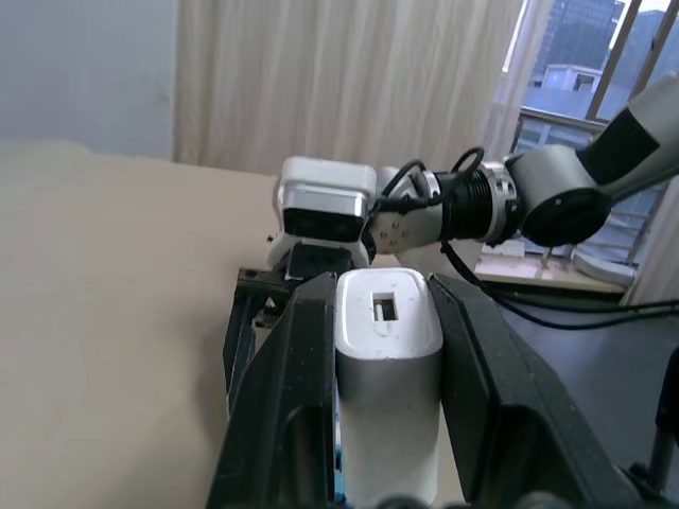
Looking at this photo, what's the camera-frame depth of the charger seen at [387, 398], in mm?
82 millimeters
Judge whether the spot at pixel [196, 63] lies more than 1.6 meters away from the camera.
No
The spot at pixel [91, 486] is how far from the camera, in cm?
17 centimeters
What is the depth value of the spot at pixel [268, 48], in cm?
121 centimeters
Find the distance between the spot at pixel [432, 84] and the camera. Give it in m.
1.31 meters
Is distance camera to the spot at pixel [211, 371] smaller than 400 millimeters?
Yes
